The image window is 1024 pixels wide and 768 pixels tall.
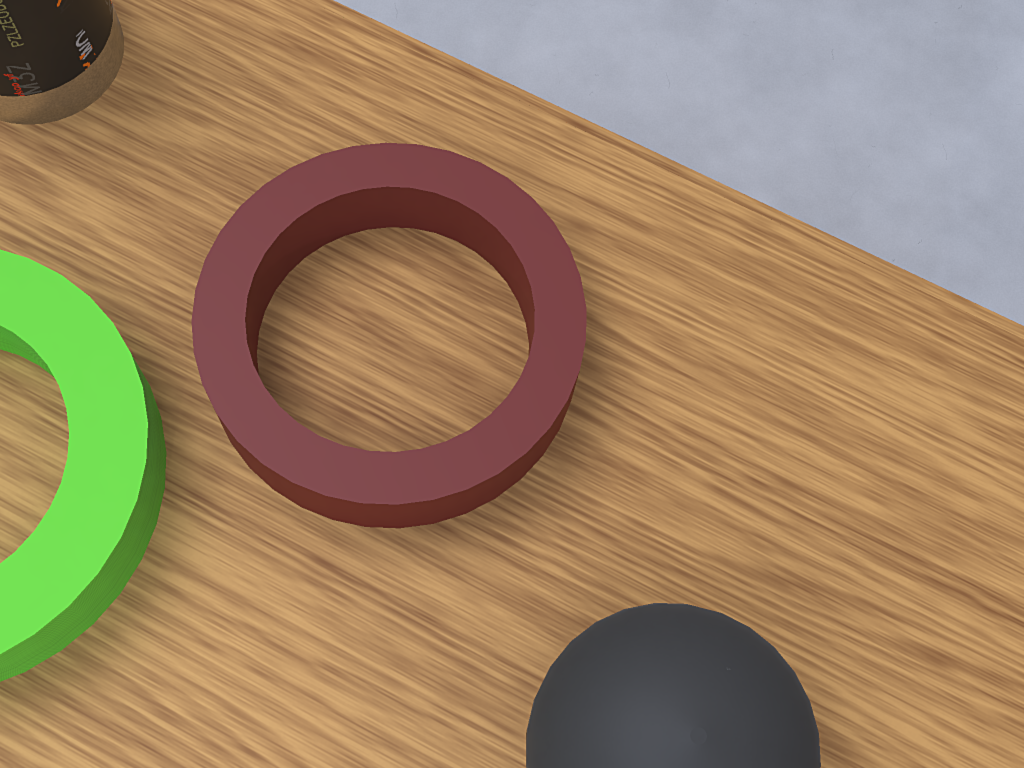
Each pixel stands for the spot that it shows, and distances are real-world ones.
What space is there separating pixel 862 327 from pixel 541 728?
15.9 cm

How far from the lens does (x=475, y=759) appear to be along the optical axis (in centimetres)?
32.8

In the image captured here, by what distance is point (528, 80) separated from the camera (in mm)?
772

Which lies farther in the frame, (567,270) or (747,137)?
(747,137)

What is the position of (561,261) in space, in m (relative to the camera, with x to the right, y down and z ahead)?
(0.013, -0.033, 0.351)

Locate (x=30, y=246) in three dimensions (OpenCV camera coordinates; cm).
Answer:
(-13.7, -3.9, 37.1)

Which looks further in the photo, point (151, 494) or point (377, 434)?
point (377, 434)

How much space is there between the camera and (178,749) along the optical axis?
32.5 centimetres

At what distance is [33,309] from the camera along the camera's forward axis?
0.338 meters

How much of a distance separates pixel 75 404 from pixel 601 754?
0.159 m

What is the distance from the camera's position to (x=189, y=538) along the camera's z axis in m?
0.344

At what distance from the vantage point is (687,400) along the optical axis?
0.365 m

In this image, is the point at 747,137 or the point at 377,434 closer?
the point at 377,434

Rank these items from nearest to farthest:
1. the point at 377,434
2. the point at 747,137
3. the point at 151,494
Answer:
the point at 151,494 → the point at 377,434 → the point at 747,137

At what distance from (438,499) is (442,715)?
0.182 feet

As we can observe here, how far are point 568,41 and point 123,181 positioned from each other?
0.454 metres

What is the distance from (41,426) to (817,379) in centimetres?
21.5

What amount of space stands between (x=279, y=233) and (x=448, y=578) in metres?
0.103

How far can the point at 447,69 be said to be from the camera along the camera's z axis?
0.399 meters

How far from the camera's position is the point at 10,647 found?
0.308m

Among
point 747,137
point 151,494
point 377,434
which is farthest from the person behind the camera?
point 747,137

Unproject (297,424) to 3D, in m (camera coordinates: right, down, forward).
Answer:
(-0.054, 0.010, 0.331)

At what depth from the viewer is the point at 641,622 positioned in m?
0.289
